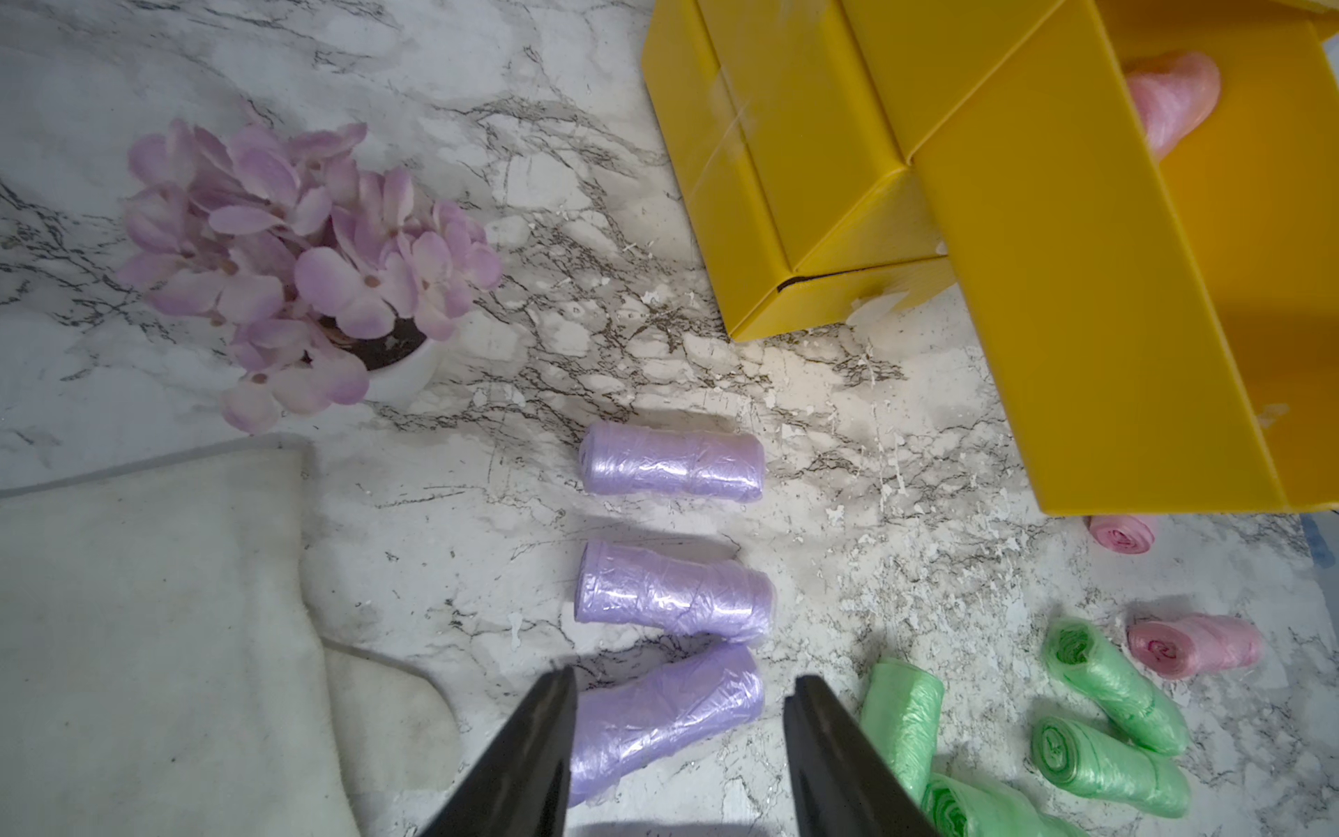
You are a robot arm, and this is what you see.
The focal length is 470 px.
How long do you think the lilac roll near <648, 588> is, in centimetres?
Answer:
Best guess, 9.8 centimetres.
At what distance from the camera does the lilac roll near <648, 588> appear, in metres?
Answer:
Roughly 0.226 metres from the viewpoint.
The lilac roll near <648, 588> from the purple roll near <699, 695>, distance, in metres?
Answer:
Straight line: 0.053 metres.
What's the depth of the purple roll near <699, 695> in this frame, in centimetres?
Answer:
That's 22.3 centimetres.
